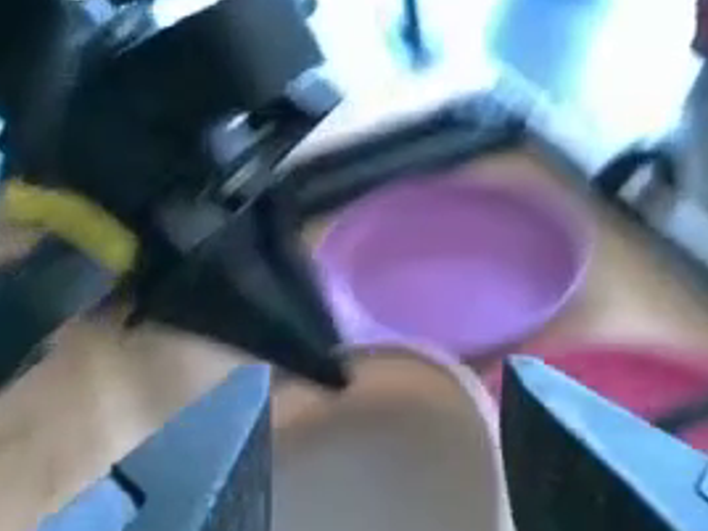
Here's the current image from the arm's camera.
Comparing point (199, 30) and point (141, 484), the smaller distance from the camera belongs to point (141, 484).
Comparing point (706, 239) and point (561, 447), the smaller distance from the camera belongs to point (561, 447).
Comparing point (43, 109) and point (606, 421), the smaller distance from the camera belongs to point (606, 421).
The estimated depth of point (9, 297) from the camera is 22.0 cm.
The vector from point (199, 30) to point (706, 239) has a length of 47.0 cm.
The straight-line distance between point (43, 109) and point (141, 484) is 22.3 cm.
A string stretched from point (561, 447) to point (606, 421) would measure 0.5 cm.
